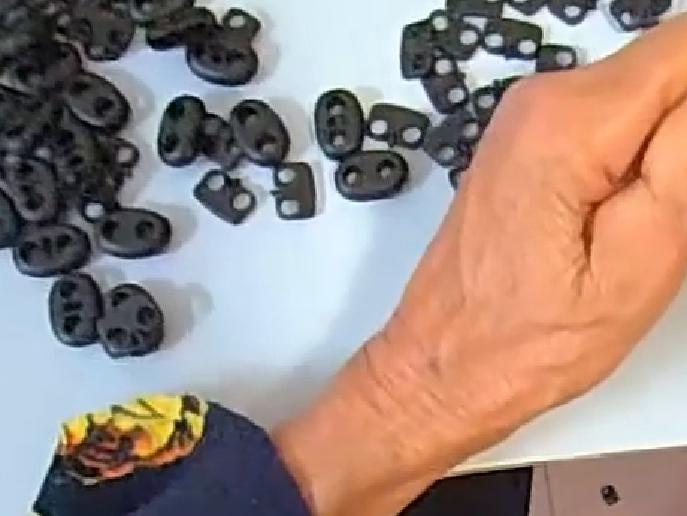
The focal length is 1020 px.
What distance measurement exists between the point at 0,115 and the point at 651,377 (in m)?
0.214

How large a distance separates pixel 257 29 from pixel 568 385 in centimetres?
16.2

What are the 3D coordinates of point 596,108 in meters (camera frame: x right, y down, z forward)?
(0.057, -0.033, 0.228)

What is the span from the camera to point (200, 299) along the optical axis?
1.044ft

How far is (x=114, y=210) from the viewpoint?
1.069ft

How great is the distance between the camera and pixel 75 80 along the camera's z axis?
340 millimetres

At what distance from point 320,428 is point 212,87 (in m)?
0.125

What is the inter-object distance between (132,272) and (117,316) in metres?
0.019

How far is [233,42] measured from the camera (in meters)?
0.336

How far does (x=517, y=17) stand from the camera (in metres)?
0.324

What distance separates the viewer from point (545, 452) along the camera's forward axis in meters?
0.277

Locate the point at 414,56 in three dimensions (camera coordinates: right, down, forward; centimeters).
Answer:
(2.4, -6.1, 32.6)

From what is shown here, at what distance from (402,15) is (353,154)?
4.8cm

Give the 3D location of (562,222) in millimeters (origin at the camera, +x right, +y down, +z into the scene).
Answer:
(50, -8, 228)

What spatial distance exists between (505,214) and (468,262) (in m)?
0.014

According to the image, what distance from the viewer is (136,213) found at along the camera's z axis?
1.064 ft

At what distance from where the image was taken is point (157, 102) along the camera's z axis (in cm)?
33.6

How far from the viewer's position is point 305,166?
322mm
